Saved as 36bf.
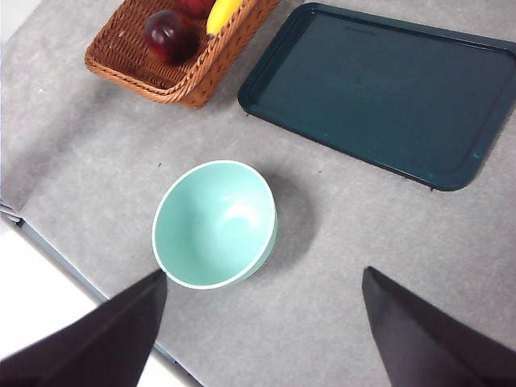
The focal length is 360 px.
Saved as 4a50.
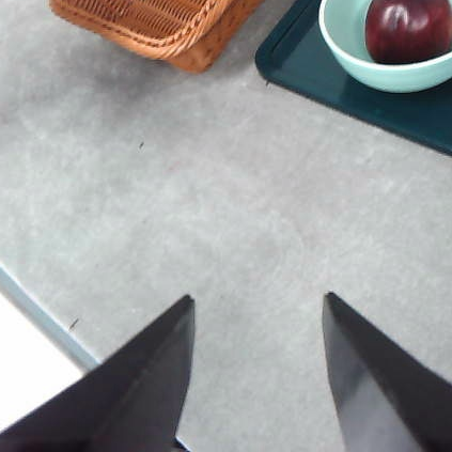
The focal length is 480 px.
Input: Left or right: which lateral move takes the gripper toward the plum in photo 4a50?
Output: Right
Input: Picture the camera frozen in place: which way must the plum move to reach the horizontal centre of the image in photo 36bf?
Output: Right
